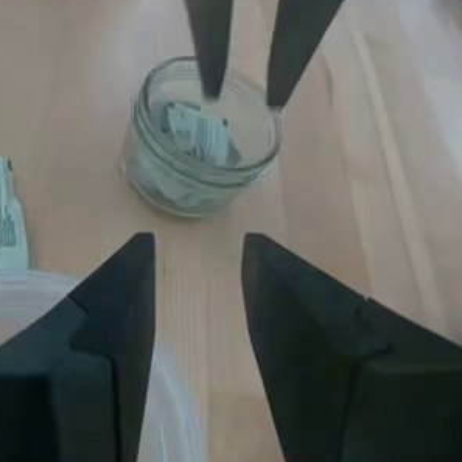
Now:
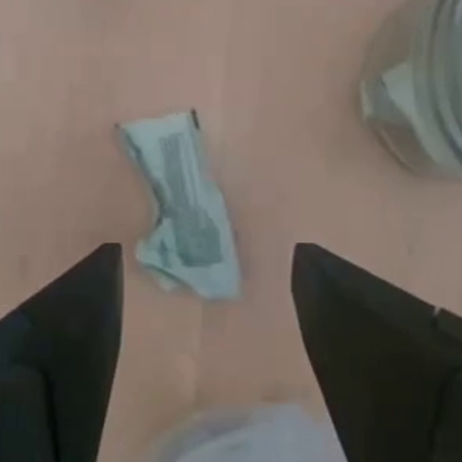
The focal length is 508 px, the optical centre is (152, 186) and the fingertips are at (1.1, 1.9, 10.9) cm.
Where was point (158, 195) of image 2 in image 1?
out of view
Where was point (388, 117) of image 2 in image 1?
[140, 177]
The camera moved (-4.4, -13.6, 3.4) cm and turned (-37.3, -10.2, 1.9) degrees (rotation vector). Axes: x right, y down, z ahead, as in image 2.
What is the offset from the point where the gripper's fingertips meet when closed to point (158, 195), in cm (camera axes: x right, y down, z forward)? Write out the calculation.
Match in image 1: out of view, so can't triangulate
Depth by eye ≈ 15.7 cm
Right of the camera = (x - centre x) × depth / focal length = (158 - 152) × 15.7 / 508 = 0.2 cm
Down from the camera = (y - centre y) × depth / focal length = (195 - 186) × 15.7 / 508 = 0.3 cm
From the fingertips = (right, down, depth) - fingertips = (0.2, 0.3, 15.7) - (1.1, 1.9, 10.9) = (-0.9, -1.6, 4.8) cm
Would closing now pinch that exact spot? no
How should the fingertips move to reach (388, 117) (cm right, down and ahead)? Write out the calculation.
Match in image 1: (140, 177)
Lens distortion: small
With the camera's turn undone = (140, 177) rotated by (37.3, 10.2, -1.9) degrees = (237, -221)
Parallax in y = -221 - 117 = -338 px
Pixels from centre = -221 - 186 = -407 px
Depth = (focal length × move down - pixels from centre × move ahead) / parallax = (508 × (-13.6) - (-407) × 3.4) / (-338) = (-6908.8 - (-1383.8)) / (-338) = -5525 / (-338) = 16.3 cm
Right of the camera = (x - centre x) × depth / focal length = (388 - 152) × 16.3 / 508 = 7.6 cm
Down from the camera = (y - centre y) × depth / focal length = (117 - 186) × 16.3 / 508 = -2.2 cm
From the fingertips = (right, down, depth) - fingertips = (7.6, -2.2, 16.3) - (1.1, 1.9, 10.9) = (6.5, -4.1, 5.4) cm
Would closing now pinch that exact spot? no
